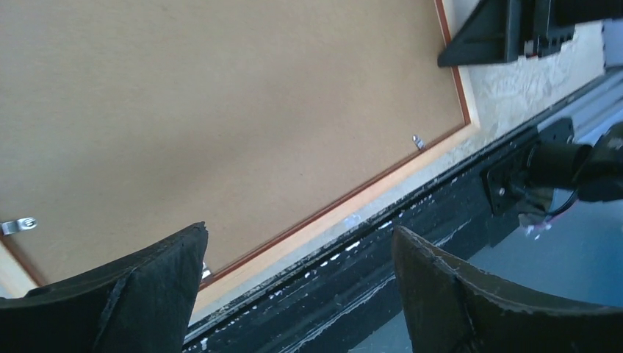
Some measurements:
> Quick one: depth of pixel (294, 328)? Answer in a sentence.
I'd estimate 31.5 cm.
> What's the distance from my viewpoint to pixel (521, 137)? Answer in a sentence.
Pixel (521, 137) sits about 43.1 cm away.
> how far away is pixel (230, 265) from the camera in this shot
Tell me briefly.
Roughly 27.6 cm from the viewpoint.
> Is pixel (361, 302) nearer the camera than pixel (169, 297) is?
nope
